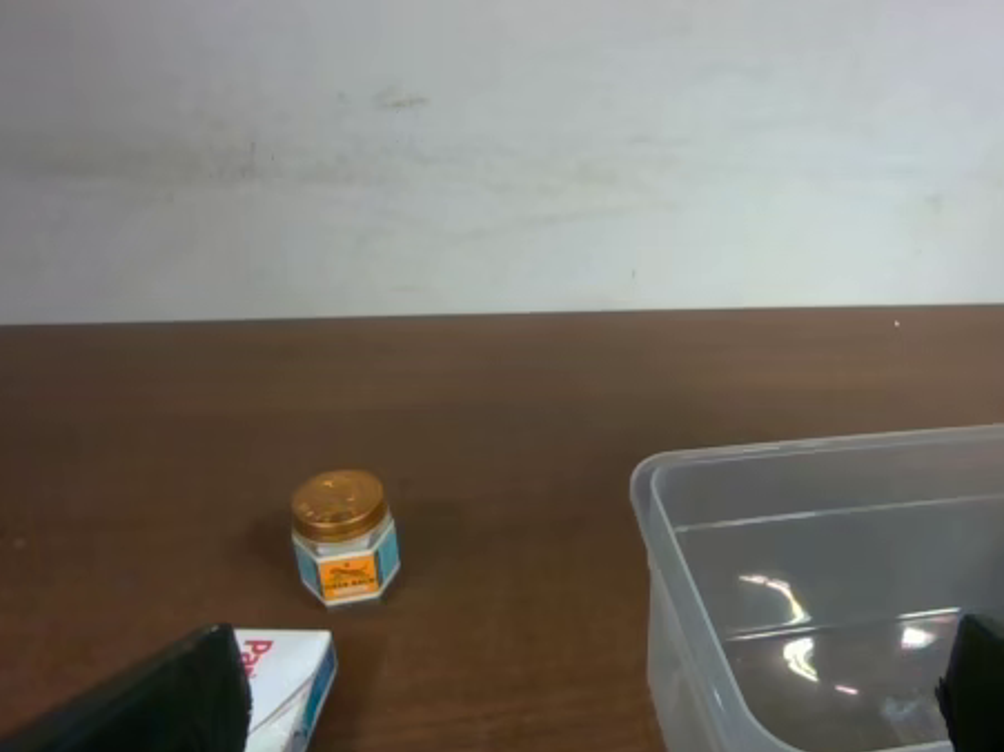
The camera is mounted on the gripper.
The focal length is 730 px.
### Point to the small jar.
column 343, row 537

